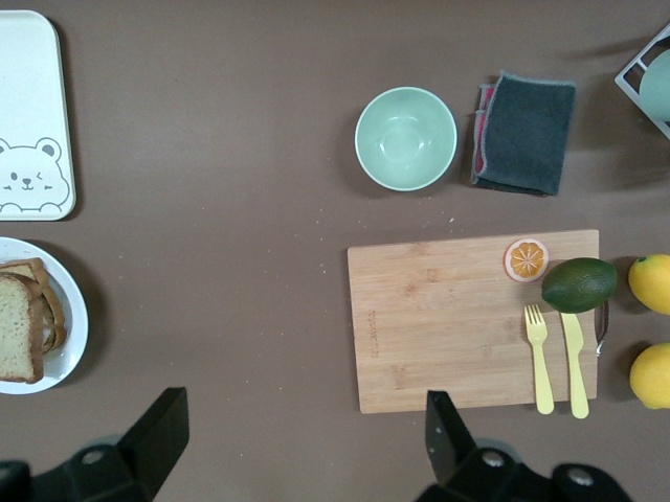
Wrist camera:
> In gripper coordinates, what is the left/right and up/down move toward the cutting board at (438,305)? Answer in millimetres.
right 149, then down 56
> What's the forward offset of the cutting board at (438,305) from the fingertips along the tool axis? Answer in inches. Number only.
14.8
